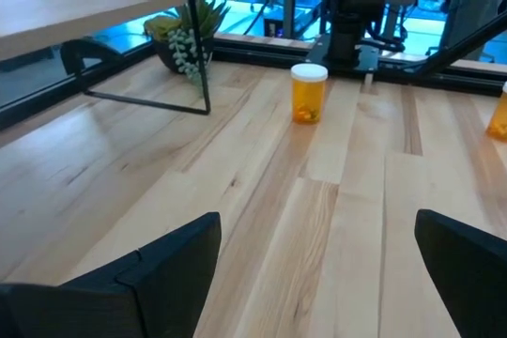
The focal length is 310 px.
Looking down the gripper's axis, the fingertips are behind the wide orange medicine bottle at (309,73) by 0.29 meters.
According to the wrist camera, the wide orange medicine bottle at (309,73) sits relative to the claw's center line at 0.04 meters up.
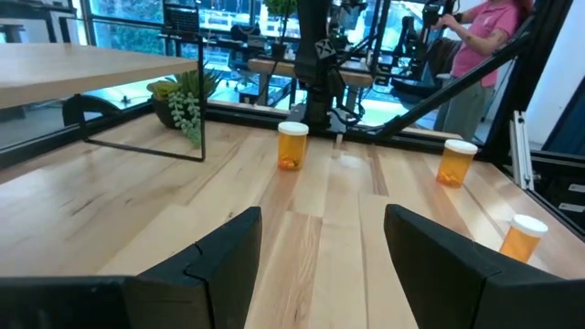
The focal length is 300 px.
Looking down the gripper's axis, the fingertips are behind the white cap at (291,128) by 0.33 meters.
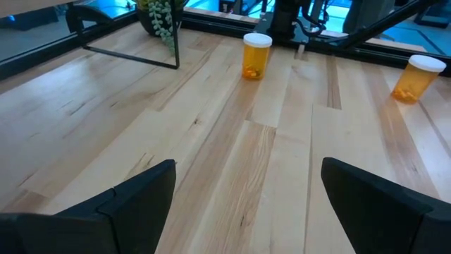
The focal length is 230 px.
Looking down the gripper's axis, the fingertips are behind the wide orange medicine bottle at (257,41) by 0.28 meters.
